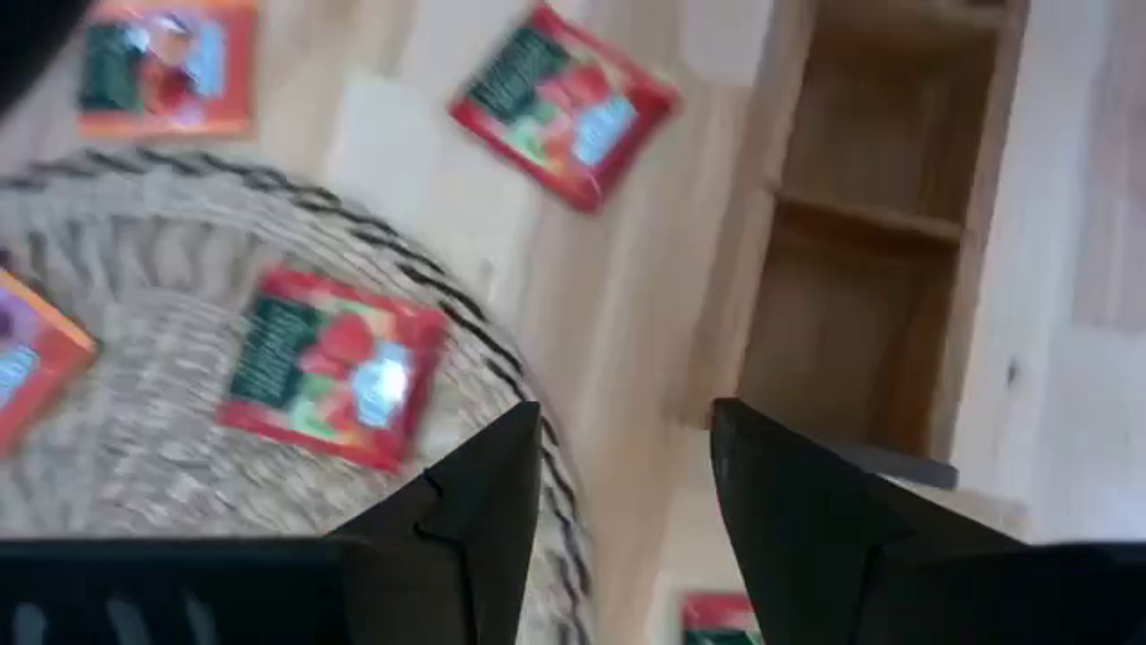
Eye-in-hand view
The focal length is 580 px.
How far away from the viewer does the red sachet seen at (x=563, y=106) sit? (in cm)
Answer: It's about 24.3 cm away.
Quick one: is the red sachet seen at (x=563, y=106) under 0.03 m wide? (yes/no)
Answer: no
